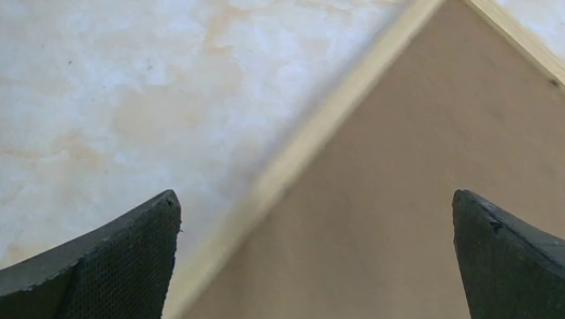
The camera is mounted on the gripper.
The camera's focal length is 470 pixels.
Q: Is point 425,92 further away from the camera than point 319,302?
A: yes
Q: How far is point 441,28 from where the picture was taken in cm?
A: From where the picture was taken, point 441,28 is about 31.4 cm away.
Q: If you measured straight from point 210,92 to point 250,194 with a ruler, what would you get in cm?
A: Point 210,92 and point 250,194 are 6.4 cm apart.
Q: i need the depth for point 30,129
Use cm.
A: The camera sees point 30,129 at a depth of 24.9 cm.
Q: Measure the straight-line distance from point 441,28 to point 425,92. Use cm.
A: The distance separating point 441,28 and point 425,92 is roughly 5.3 cm.
Q: How far does point 319,302 sit from point 243,1 in cm?
A: Point 243,1 and point 319,302 are 18.6 cm apart.
Q: Let me know the depth of point 210,92. Use cm.
A: The z-distance from the camera to point 210,92 is 27.3 cm.
Q: Camera distance of point 250,194 in cm?
A: From the viewpoint of this photo, point 250,194 is 26.1 cm away.
